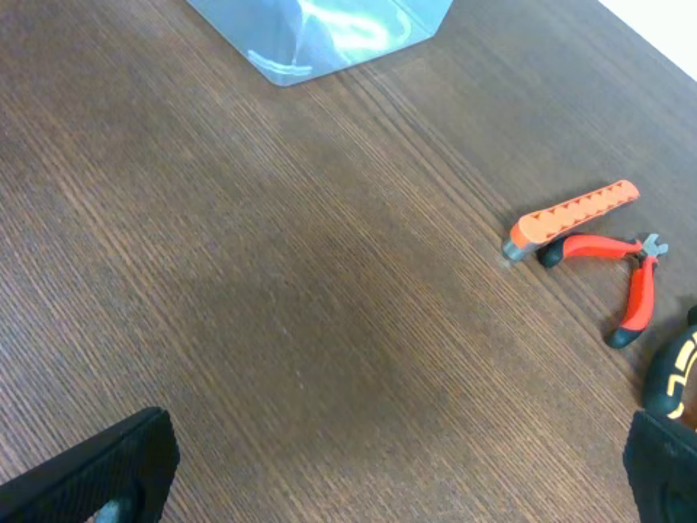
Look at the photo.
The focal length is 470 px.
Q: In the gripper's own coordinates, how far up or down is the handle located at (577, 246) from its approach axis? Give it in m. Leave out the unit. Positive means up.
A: -0.040
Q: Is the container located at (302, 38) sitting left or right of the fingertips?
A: left
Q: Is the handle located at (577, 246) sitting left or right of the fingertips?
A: right
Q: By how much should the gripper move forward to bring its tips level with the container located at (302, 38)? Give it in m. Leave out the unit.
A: 0.218
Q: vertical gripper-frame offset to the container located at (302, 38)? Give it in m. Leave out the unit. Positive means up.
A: 0.075
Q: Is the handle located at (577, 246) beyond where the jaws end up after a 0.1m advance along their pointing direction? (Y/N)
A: Y.
